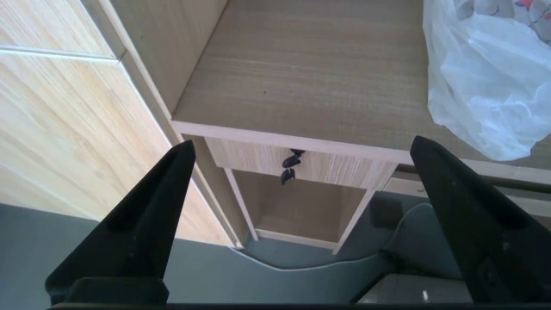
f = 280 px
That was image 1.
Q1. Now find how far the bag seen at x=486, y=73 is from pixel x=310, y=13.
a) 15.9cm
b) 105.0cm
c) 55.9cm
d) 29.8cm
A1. d

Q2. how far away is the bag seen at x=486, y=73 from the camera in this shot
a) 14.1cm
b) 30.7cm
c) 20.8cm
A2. b

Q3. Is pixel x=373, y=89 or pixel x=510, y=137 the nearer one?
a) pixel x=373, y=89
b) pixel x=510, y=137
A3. b

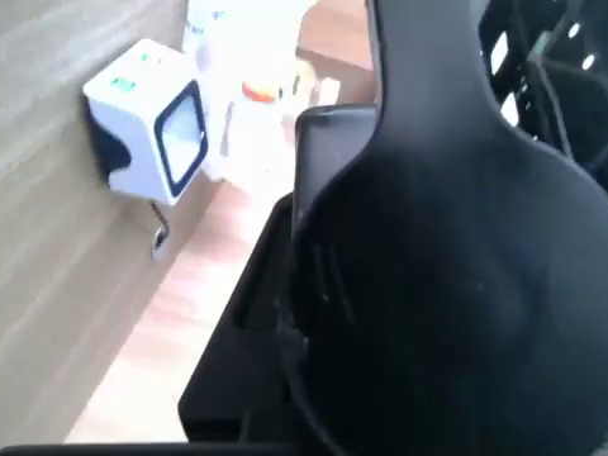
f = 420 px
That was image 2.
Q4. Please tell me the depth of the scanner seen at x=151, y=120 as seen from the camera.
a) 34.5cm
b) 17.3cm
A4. a

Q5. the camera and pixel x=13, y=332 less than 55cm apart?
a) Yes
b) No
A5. a

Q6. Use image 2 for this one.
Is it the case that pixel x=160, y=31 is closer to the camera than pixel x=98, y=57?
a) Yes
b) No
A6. b

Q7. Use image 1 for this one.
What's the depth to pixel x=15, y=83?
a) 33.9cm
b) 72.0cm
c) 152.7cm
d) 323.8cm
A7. a

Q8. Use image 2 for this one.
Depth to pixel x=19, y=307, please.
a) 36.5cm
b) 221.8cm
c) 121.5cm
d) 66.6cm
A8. a

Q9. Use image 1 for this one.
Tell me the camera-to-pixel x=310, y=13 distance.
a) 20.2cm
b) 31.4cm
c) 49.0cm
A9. c

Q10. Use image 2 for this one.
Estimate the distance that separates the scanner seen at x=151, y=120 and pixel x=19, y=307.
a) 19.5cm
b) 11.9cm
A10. a

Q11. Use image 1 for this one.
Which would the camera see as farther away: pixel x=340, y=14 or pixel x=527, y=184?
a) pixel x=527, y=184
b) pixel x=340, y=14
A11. b

